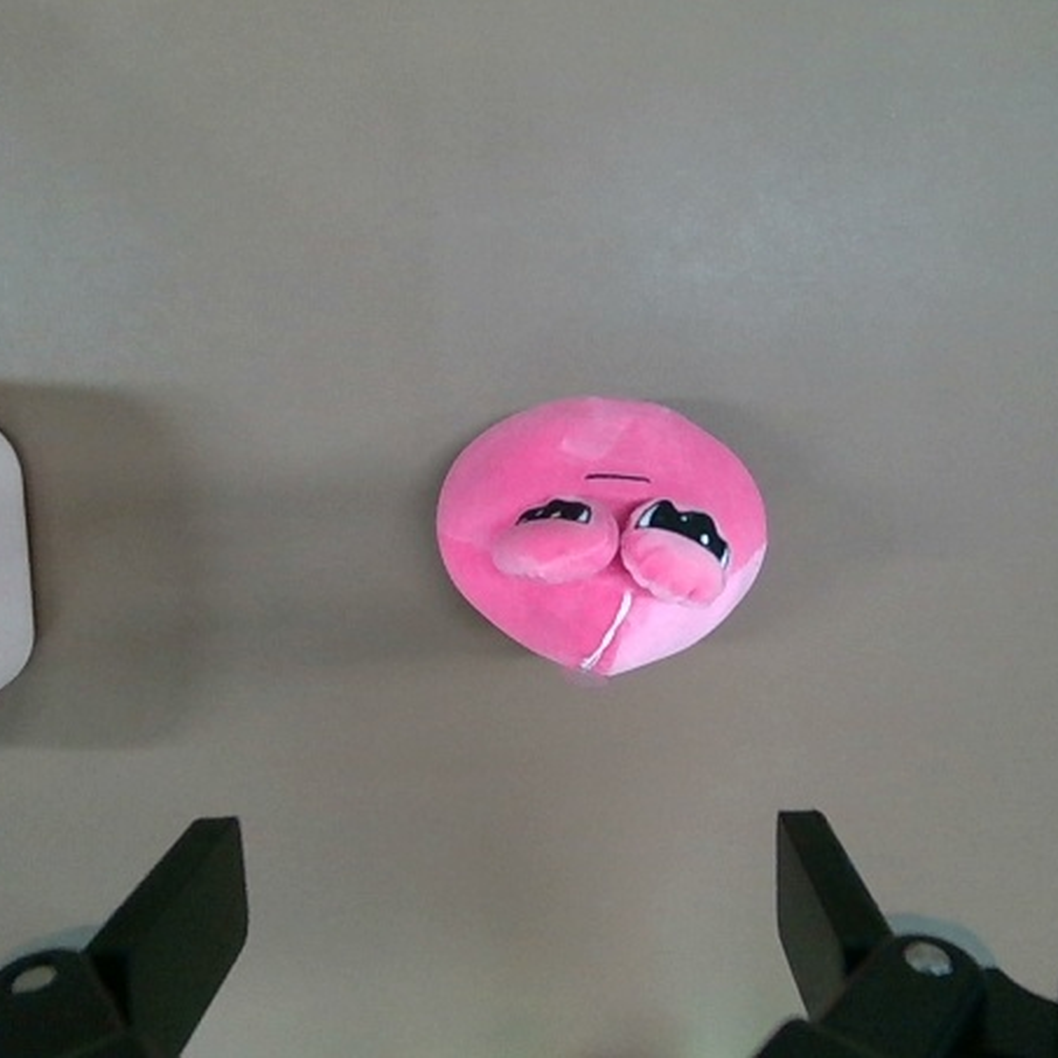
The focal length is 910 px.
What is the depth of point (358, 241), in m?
0.579
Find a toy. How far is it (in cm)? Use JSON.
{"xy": [601, 533], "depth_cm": 42.6}
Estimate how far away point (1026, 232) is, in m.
0.562
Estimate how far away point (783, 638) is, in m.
0.614
